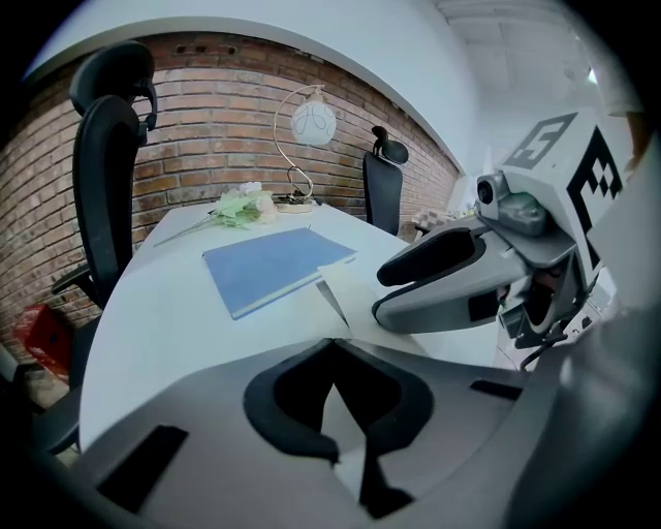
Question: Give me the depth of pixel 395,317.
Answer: 9.1 centimeters.

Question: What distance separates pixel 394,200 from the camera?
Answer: 88.5 centimeters.

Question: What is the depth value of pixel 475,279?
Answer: 6.2 centimeters.

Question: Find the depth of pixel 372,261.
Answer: 27.2 centimeters.

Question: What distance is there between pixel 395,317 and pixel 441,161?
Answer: 216.8 centimeters.

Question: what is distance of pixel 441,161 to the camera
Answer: 139.5 centimeters.

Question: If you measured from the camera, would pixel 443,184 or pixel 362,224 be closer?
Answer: Pixel 362,224.

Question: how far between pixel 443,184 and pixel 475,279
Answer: 244.8 centimeters.

